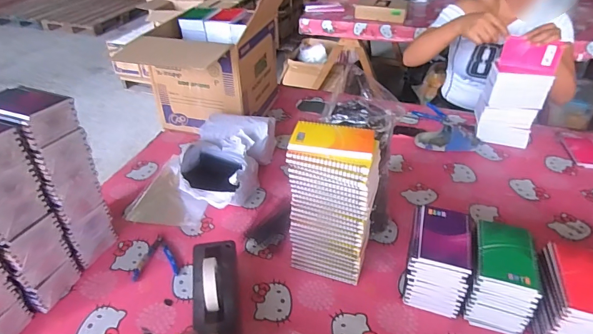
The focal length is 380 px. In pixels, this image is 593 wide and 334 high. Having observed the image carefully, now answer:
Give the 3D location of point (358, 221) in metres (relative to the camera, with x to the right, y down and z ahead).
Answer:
(0.103, 0.090, 0.633)

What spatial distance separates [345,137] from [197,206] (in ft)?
1.532

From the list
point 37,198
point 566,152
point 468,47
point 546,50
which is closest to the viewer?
point 37,198

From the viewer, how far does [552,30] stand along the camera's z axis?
0.967 meters

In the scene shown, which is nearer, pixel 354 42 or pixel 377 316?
pixel 377 316

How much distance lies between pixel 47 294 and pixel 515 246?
2.689ft

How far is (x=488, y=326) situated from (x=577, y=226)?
381mm

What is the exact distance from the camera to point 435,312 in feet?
2.242

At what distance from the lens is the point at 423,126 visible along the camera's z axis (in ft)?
3.965

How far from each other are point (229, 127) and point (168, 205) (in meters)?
0.268

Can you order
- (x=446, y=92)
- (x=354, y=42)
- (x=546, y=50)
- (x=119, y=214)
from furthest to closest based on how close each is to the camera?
(x=354, y=42)
(x=446, y=92)
(x=546, y=50)
(x=119, y=214)

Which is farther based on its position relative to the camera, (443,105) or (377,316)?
(443,105)

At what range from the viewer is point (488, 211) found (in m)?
0.898

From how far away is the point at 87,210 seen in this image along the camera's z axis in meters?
0.728

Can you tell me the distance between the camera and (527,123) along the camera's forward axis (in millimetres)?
1078

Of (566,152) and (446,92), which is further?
(446,92)

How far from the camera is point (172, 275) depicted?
747 millimetres

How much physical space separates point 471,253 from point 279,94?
876mm

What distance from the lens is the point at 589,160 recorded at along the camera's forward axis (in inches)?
41.63

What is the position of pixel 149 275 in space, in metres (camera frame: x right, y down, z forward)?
(-0.293, 0.216, 0.752)

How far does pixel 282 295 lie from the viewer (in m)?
0.718

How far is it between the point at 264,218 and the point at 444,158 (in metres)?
0.535

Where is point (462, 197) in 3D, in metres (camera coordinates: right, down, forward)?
(0.409, 0.075, 0.943)
